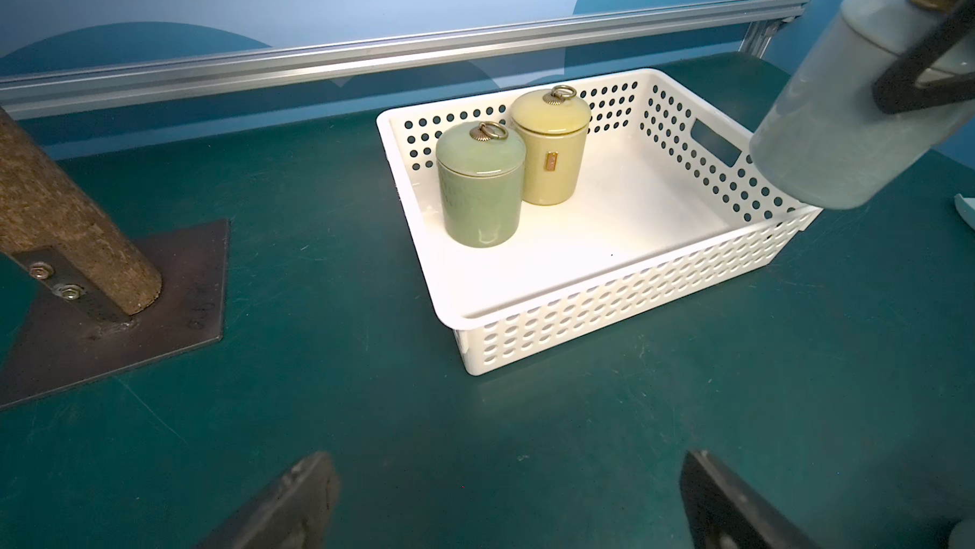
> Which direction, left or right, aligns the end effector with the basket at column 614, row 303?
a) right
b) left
a)
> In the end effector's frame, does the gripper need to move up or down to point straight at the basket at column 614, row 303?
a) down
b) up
a)
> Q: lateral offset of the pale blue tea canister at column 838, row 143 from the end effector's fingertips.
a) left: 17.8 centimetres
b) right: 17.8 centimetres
b)
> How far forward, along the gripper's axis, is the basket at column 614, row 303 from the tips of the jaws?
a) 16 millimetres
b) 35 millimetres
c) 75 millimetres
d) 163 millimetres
d)
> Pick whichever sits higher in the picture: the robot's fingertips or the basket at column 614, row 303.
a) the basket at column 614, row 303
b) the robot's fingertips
a)
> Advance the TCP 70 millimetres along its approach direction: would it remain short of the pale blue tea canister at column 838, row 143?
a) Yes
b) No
a)
